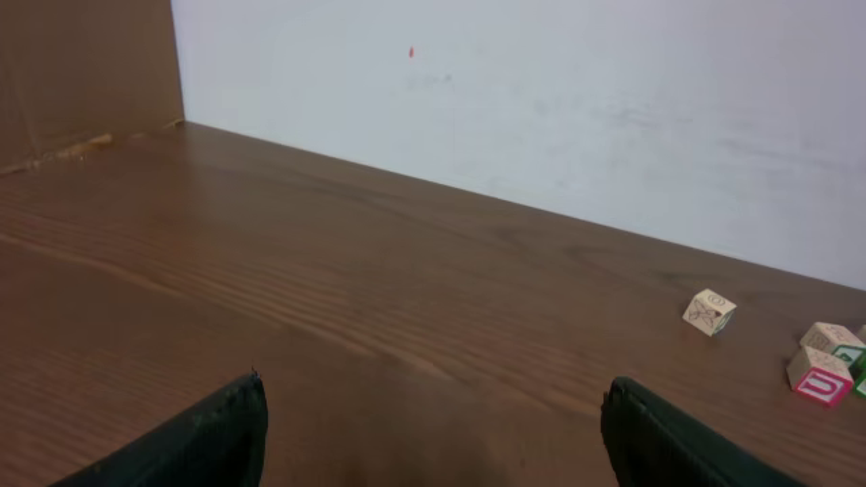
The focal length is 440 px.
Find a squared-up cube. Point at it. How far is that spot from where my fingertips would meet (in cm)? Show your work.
Where the fingertips would meet: at (431, 400), depth ~ 9.5 cm
Squared-up cube: at (819, 378), depth ~ 35.5 cm
Ahead = object depth - fingertip depth = 35.5 - 9.5 = 26.0 cm
Right of the fingertips ~ 31.3 cm
Down from the fingertips ~ 7.5 cm
Distance = sqrt(ahead**2 + right**2 + down**2) = sqrt(26.0**2 + 31.3**2 + 7.5**2) = 41.4 cm
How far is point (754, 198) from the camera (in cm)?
52.8
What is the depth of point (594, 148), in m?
0.548
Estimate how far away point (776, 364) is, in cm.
39.5
